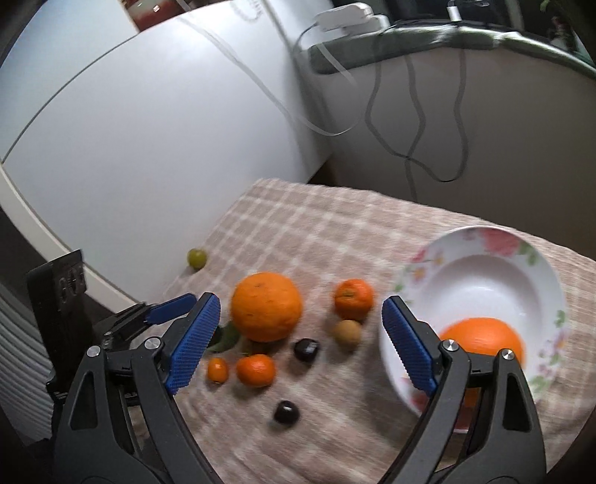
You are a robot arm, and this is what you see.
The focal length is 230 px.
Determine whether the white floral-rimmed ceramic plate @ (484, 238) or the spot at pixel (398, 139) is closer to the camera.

Going with the white floral-rimmed ceramic plate @ (484, 238).

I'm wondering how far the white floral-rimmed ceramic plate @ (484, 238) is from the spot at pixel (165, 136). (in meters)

Estimated: 0.461 m.

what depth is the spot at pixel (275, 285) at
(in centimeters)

About 21.1 cm.

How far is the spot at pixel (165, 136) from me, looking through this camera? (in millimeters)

Approximately 316 mm.

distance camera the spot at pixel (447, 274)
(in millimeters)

Close to 176 mm.

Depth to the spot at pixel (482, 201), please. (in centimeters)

Around 43.8 cm.

